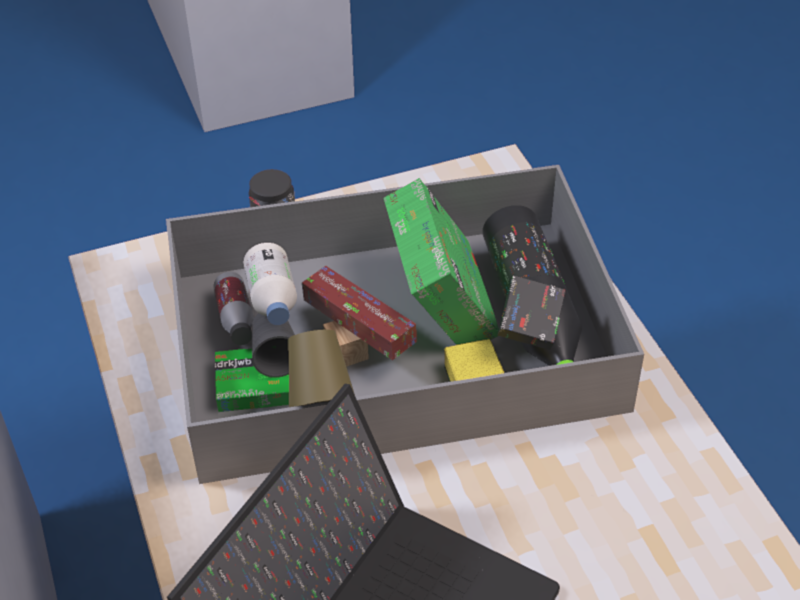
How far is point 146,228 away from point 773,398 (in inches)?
57.43

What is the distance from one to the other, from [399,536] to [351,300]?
1.178ft

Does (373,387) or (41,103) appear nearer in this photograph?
(373,387)

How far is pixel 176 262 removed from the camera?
185.9 centimetres

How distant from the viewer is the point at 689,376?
2609 mm

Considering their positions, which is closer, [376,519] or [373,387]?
[376,519]

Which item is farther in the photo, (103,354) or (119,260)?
(119,260)

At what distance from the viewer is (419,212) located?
1.79 metres

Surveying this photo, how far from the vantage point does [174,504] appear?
1.64 meters

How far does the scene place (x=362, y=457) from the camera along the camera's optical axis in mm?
1541

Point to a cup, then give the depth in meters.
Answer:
(264, 350), 1.780 meters

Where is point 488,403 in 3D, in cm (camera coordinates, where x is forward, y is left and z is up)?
(166.2, -11.7, -13.7)

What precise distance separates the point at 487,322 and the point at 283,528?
0.48 metres

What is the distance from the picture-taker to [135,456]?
5.566 ft

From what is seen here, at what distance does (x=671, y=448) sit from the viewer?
169.4 centimetres

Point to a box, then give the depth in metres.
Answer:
(440, 265), 1.708 metres

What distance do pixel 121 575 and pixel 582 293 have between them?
101.7 centimetres

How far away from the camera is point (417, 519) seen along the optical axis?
5.264 ft

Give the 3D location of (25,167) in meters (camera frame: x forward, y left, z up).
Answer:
(3.118, 0.928, 0.329)
